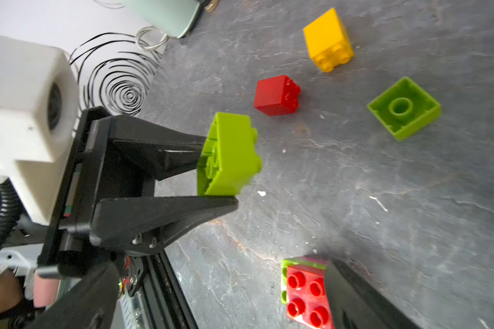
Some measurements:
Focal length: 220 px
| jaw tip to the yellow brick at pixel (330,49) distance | 210 millimeters |
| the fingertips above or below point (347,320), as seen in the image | above |
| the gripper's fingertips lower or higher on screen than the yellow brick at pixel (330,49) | lower |
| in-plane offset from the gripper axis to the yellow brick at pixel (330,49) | right: 103 millimeters; up: 70 millimeters |
